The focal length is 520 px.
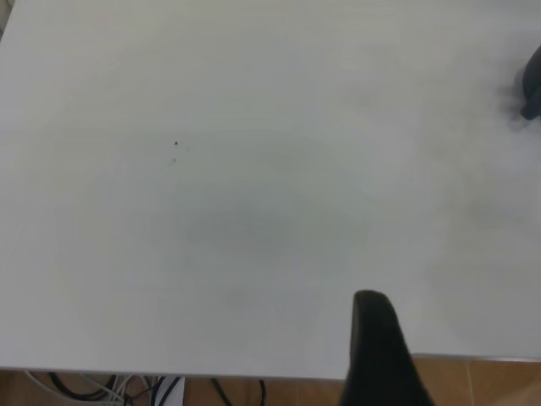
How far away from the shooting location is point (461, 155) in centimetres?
56.2

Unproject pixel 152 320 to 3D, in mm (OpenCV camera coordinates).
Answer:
(-114, 103, 481)

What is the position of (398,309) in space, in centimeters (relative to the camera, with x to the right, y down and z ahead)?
(11.5, 9.4, 48.9)

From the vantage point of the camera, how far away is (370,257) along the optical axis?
0.51 meters

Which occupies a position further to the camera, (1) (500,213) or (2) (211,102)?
(2) (211,102)

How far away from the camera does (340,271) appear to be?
504 mm

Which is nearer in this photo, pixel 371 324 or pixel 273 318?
pixel 371 324

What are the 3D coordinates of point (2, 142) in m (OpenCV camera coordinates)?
(-0.293, -0.071, 0.560)

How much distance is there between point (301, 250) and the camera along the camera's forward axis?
51.2cm

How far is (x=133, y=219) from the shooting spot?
1.718 feet

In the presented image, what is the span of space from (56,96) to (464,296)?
1.584 ft

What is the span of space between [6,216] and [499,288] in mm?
488

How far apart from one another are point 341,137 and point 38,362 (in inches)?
14.60

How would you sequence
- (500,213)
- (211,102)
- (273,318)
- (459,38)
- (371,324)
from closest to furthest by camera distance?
(371,324) < (273,318) < (500,213) < (211,102) < (459,38)

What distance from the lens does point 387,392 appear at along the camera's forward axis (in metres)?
0.08

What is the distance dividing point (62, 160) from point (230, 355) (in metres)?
0.27

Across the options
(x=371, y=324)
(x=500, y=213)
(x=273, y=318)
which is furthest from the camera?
(x=500, y=213)

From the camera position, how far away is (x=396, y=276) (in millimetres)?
503

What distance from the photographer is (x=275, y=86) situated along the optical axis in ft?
1.96

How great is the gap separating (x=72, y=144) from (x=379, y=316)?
1.707 feet

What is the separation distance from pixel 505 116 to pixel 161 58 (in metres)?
0.40

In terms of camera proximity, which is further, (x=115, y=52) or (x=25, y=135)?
(x=115, y=52)

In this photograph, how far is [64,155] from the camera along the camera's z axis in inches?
21.83
